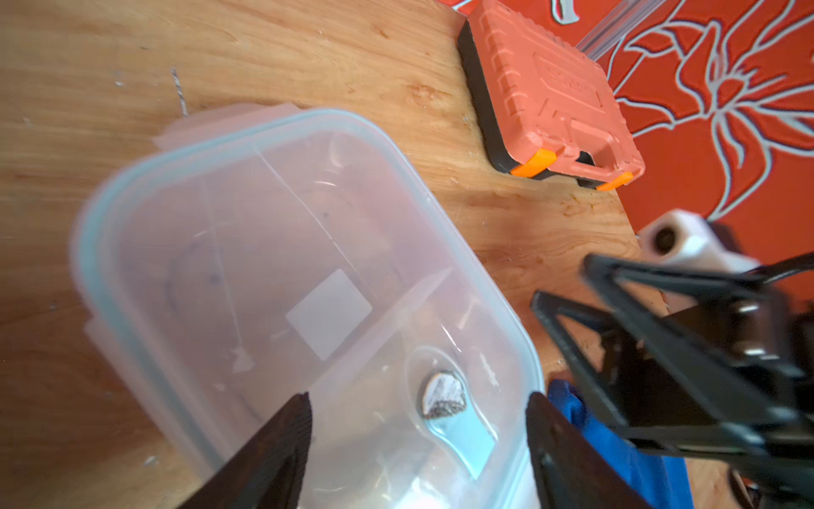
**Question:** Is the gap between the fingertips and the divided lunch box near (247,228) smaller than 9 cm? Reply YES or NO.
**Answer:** NO

